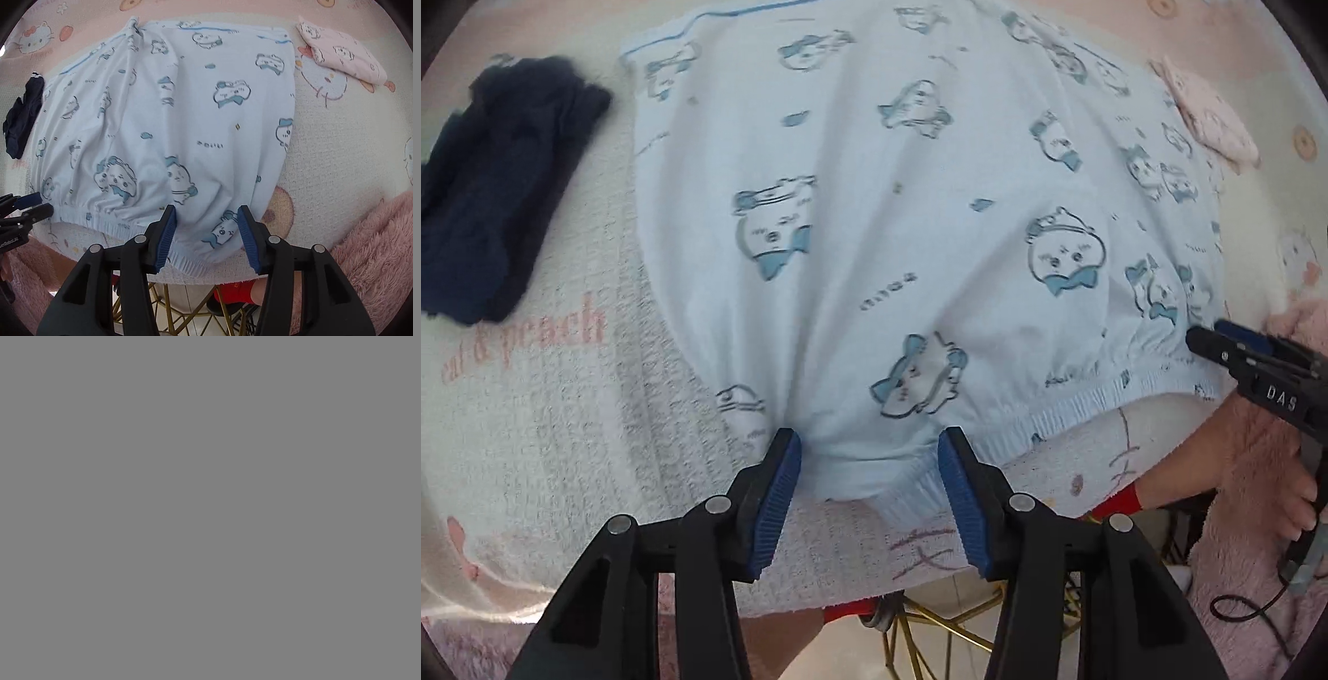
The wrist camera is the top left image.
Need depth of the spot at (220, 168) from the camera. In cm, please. about 11.2 centimeters
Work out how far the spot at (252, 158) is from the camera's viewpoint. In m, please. about 0.114 meters
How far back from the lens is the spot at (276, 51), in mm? about 114 millimeters
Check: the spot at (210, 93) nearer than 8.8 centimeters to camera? nope
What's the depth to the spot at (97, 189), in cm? about 12.1 centimeters
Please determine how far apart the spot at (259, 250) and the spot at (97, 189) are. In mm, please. about 139 millimeters
